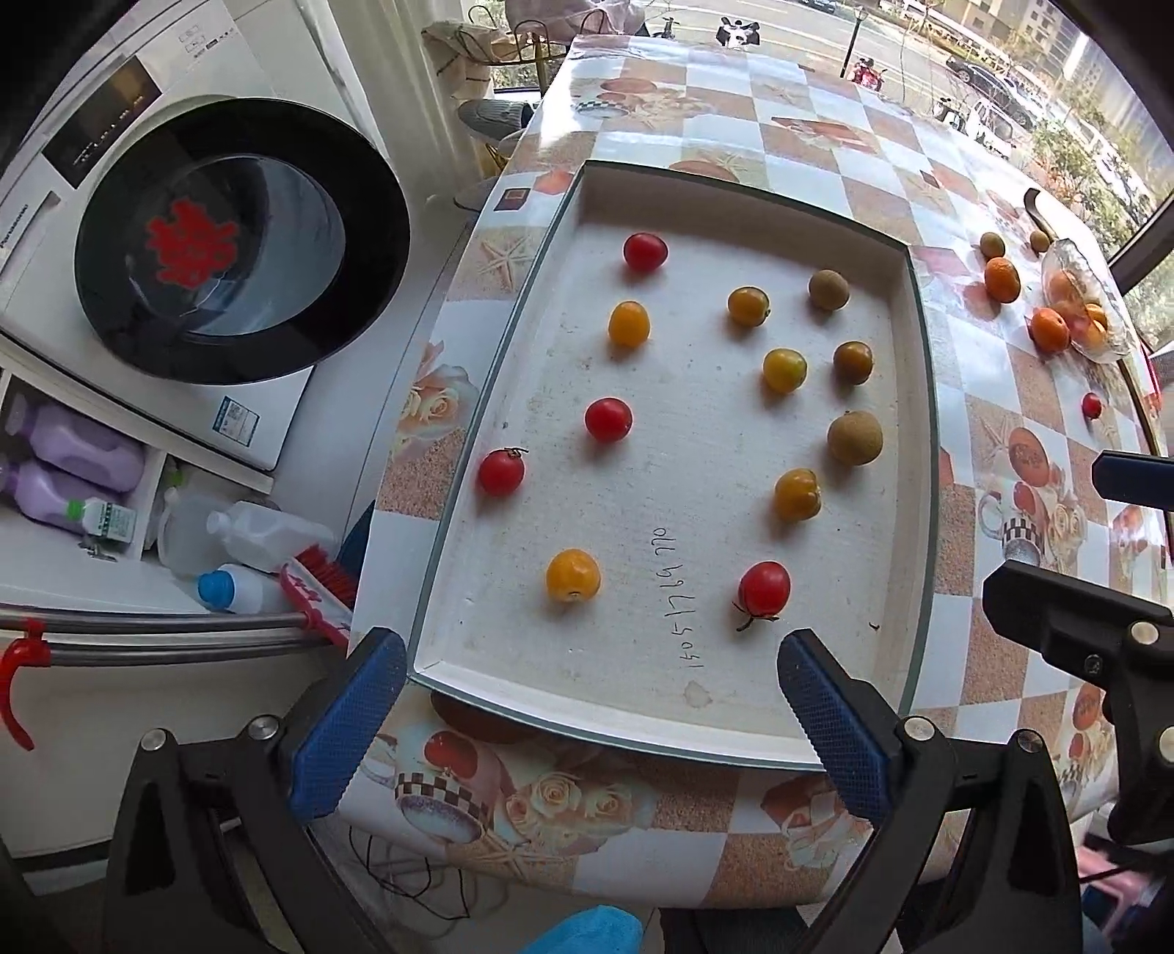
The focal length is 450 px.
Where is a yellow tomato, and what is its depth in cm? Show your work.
Pixel: (572, 574)
Opposite edges: (545, 576), (601, 576)
Size in the image = 601 - 545 = 56 px
Real size ≈ 2.2 cm
Depth = focal length × real size / size in the image = 450 × 2.2 / 56 = 17.7 cm
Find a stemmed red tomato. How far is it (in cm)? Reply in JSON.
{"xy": [763, 588], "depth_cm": 17.5}
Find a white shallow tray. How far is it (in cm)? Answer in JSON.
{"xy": [587, 709], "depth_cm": 17.9}
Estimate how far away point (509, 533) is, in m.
0.201
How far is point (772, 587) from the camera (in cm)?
17.3
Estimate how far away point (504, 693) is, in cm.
17.4
